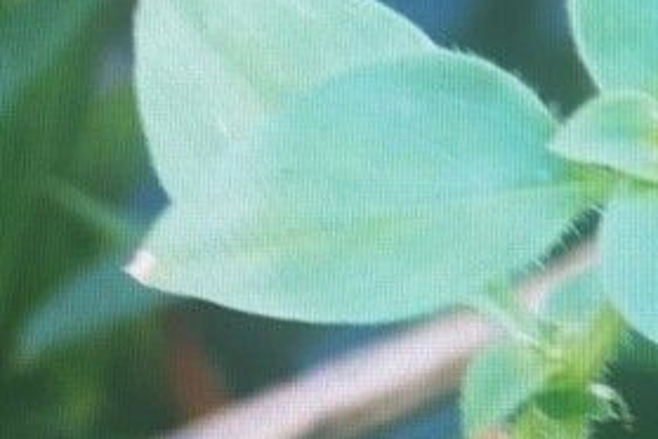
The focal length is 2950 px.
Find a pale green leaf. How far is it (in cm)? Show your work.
Location: (373, 199)
Edge pixels: (133, 265), (543, 147)
Size in the image = sqrt((543 - 133)^2 + (265 - 147)^2) = 427 px
True size: about 2.4 cm
Distance = focal length * true size / size in the image = 2950 * 2.4 / 427 = 16.6 cm
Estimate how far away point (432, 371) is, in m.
0.335
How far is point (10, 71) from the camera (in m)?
0.340
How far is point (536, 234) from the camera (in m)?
0.168
